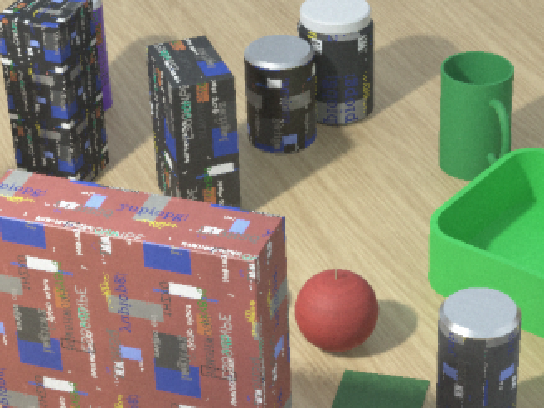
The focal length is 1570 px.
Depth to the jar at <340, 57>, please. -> 1.7 m
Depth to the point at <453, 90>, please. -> 1.6 m
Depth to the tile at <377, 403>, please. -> 1.3 m
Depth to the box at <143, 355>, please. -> 1.1 m
